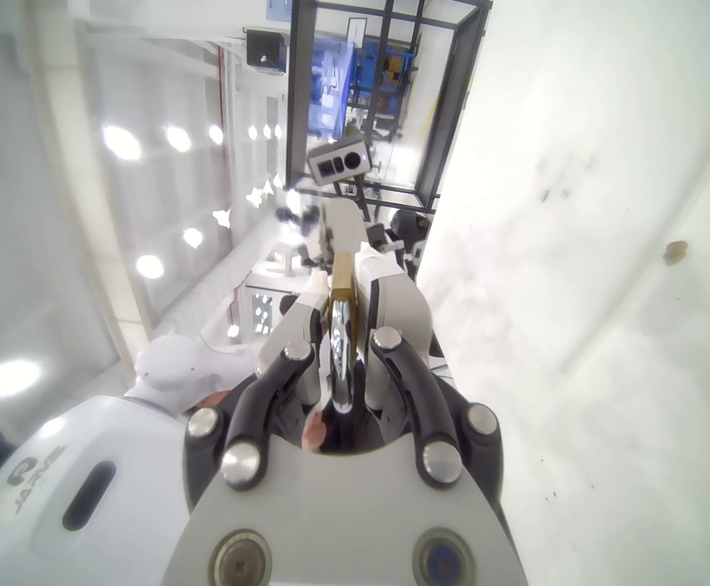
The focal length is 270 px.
Roughly how far is the spot at pixel (599,216) from the spot at pixel (331,299) in the actual scene (centimetres)? Round it. Say it as you would aloud.
twenty centimetres
How far back from the lens is the spot at pixel (150,237) (centimetres)? Round it. Say it as you would aloud.
four hundred twenty centimetres
What is the distance between the spot at pixel (150,237) and the spot at pixel (90,291), measured point to point (centimetres)? Round it. Say it as you would aloud.
one hundred fifteen centimetres
